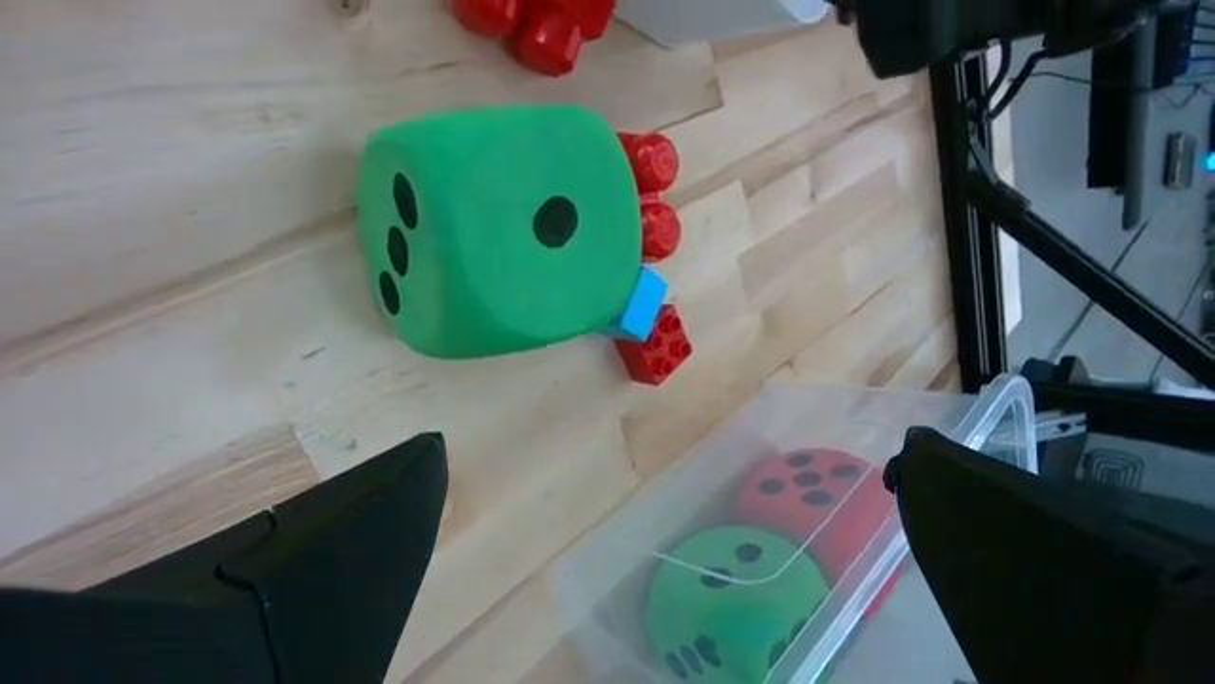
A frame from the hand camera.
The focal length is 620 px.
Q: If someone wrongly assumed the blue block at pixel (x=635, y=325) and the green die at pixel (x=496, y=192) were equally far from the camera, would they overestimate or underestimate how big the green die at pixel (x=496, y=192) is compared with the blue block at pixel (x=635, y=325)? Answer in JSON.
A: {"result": "overestimate"}
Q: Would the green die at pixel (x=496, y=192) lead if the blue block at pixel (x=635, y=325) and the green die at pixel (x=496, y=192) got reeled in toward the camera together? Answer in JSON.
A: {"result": "yes"}
